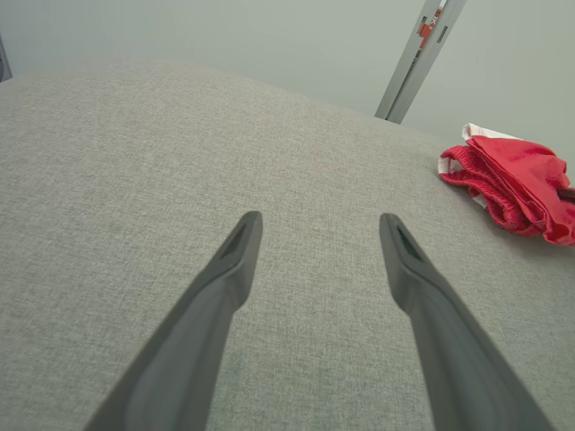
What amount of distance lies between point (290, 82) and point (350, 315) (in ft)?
2.163

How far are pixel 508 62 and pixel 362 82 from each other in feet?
1.119

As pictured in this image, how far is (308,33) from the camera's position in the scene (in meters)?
0.635

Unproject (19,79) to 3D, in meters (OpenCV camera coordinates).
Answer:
(-0.278, -0.141, 0.303)

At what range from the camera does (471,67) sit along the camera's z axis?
636 millimetres

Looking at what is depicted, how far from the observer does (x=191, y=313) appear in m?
0.070

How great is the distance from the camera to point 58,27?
69.4 centimetres

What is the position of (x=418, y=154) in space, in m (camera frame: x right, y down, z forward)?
(0.167, -0.078, 0.358)

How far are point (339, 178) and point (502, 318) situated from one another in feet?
0.571

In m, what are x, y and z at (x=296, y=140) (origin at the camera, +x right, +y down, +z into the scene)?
(0.010, -0.080, 0.307)

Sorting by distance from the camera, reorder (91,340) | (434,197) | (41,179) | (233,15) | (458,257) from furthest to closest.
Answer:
(233,15), (434,197), (458,257), (41,179), (91,340)

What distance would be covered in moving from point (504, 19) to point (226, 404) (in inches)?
32.56

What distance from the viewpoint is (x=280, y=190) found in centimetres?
24.5

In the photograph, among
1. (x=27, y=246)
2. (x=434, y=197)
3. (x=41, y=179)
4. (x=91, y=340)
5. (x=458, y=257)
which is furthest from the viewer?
(x=434, y=197)

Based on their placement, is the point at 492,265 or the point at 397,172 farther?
the point at 397,172

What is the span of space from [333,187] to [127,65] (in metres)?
0.302

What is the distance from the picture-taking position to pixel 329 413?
0.499 ft

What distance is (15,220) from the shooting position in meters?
0.182

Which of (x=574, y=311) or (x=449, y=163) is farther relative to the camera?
(x=449, y=163)

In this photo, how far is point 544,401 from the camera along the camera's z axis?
175mm

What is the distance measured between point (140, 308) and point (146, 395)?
120mm

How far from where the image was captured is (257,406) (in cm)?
14.8

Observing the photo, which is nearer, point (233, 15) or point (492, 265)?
point (492, 265)
